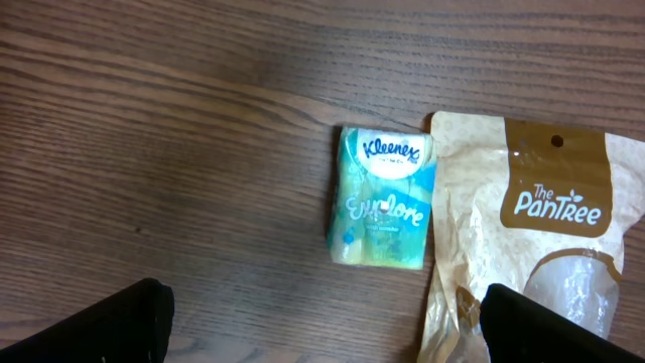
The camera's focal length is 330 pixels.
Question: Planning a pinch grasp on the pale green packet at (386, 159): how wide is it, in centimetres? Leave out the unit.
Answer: 5.1

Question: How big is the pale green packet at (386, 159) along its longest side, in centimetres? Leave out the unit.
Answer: 7.2

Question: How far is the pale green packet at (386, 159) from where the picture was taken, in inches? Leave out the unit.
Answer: 6.7

